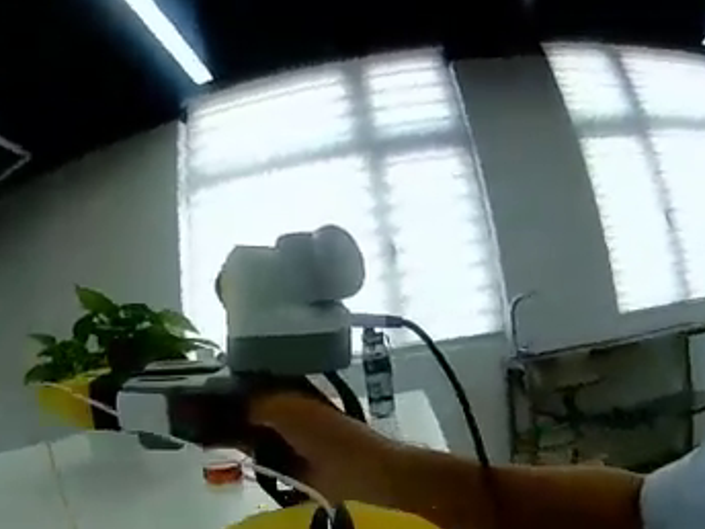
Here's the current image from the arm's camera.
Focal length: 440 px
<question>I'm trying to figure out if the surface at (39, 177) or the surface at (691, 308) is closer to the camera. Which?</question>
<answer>the surface at (691, 308)</answer>
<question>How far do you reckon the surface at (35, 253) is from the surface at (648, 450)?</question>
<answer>3.98 metres</answer>
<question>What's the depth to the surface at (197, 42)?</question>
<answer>2.25 metres</answer>
